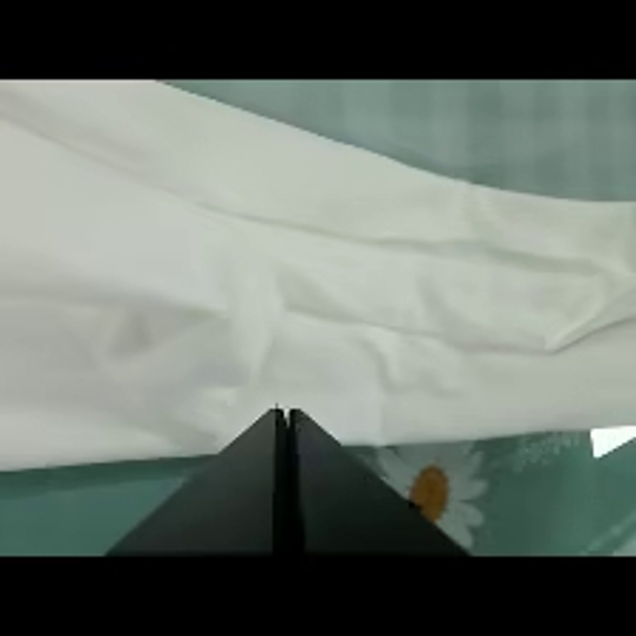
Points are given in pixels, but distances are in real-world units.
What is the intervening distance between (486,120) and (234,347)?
26.4 cm

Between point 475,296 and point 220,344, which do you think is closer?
point 220,344

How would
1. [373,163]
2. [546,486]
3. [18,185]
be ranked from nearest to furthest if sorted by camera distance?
[18,185], [373,163], [546,486]

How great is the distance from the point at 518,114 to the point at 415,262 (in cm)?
16.4

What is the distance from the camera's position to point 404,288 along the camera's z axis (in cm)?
42.5

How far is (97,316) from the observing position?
0.311m

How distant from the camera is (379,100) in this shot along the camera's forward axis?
0.420 m

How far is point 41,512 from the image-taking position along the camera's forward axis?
29.4 centimetres

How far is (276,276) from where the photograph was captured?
37.1cm

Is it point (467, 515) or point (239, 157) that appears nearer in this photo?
point (239, 157)

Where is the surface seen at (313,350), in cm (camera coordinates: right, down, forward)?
(1.0, 1.2, 38.6)

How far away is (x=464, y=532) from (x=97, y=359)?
28.8 centimetres

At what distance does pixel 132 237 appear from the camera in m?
0.319

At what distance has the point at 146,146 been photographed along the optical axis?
32.5 centimetres

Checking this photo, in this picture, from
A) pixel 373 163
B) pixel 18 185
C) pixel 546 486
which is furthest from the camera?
pixel 546 486

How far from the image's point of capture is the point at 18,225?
28.9cm

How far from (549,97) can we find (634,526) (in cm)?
38.0

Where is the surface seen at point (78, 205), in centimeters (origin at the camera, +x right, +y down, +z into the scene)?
(-9.8, -5.5, 30.5)

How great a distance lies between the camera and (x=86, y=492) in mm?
306

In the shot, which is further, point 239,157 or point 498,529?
point 498,529

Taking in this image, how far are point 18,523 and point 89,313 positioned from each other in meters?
0.095

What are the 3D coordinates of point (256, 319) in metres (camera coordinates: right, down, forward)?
(-0.021, -0.005, 0.362)

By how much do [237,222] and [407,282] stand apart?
125 mm
